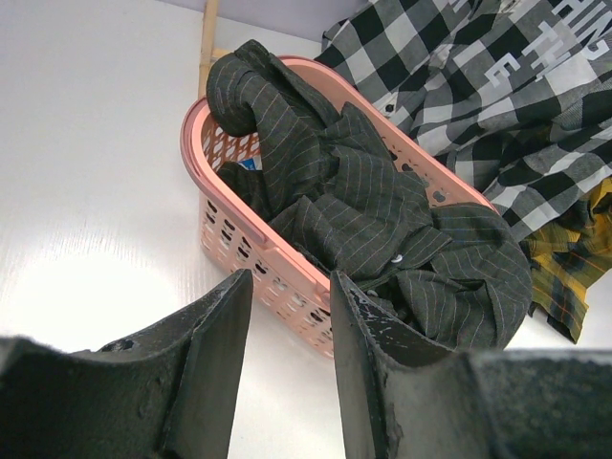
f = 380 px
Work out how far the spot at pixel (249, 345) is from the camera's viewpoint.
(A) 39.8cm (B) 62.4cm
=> (A) 39.8cm
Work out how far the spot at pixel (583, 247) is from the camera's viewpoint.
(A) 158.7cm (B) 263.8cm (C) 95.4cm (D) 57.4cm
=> (D) 57.4cm
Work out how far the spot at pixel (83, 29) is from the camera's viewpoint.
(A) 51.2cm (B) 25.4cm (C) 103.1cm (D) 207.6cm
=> (A) 51.2cm
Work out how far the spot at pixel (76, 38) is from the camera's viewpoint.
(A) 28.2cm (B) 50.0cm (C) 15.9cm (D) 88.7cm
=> (B) 50.0cm
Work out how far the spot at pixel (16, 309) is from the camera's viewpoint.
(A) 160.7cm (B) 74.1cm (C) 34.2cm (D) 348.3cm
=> (C) 34.2cm
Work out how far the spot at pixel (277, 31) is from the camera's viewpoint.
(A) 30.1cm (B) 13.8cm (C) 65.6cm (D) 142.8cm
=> (C) 65.6cm
